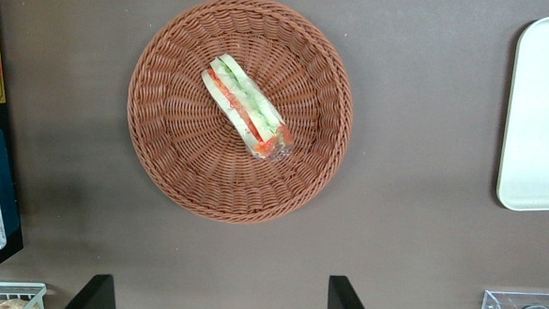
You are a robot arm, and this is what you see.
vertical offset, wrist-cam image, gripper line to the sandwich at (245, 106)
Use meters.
Up 0.075 meters

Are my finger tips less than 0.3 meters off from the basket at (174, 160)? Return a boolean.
False

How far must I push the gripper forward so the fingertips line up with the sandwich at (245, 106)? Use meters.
0.278 meters

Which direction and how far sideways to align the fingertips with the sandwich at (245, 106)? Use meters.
Right 0.007 meters

